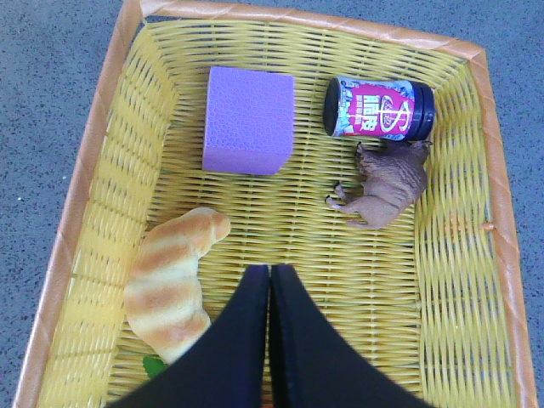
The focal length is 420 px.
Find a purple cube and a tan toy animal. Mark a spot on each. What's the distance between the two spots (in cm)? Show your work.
Purple cube: pixel (250, 110), depth ~ 29.0 cm
Tan toy animal: pixel (395, 182), depth ~ 32.2 cm
Gap in the image plane ~ 12.0 cm
Depth gap = 32.2 - 29.0 = 3.2 cm
Distance = sqrt(gap in the image plane**2 + depth gap**2) = sqrt(12.0**2 + 3.2**2) = 12.4 cm
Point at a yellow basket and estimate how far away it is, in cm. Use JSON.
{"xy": [420, 292], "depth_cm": 32.5}
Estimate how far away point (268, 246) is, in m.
0.324
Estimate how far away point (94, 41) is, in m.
0.362
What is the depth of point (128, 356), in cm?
28.0
